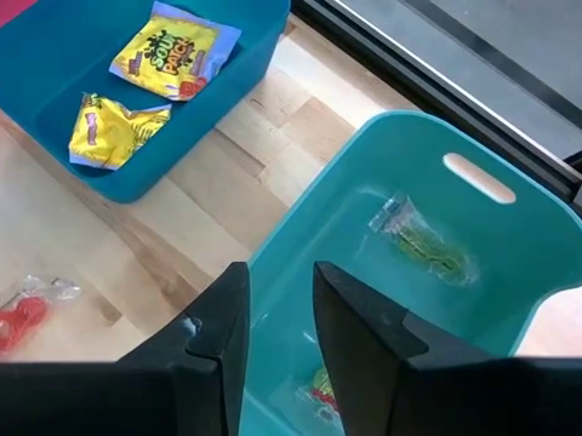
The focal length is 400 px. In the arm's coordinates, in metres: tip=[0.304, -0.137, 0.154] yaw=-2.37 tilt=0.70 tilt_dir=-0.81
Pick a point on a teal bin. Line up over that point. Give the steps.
Teal bin: pixel (546, 242)
Going straight down, the gripper lands at: (267, 326)
Gap right in the picture ≈ 0.158 m
Gap up in the picture ≈ 0.042 m
Picture right, in the arm's axes = (cos(yaw), sin(yaw)) = (cos(-2.37), sin(-2.37)) = (-0.717, -0.697)
Picture up, in the arm's axes = (-sin(yaw), cos(yaw)) = (0.697, -0.717)
Move = gap right × picture right + gap up × picture up = 0.158 × (-0.717, -0.697) + 0.042 × (0.697, -0.717) = (-0.084, -0.140) m
Target = tip + move = (0.304, -0.137) + (-0.084, -0.140) = (0.220, -0.277) m
Distance to move = √((-0.084)² + (-0.140)²) = 0.163 m
Already lined up (within 0.02 m)? 0.163 ≥ 0.02, so no
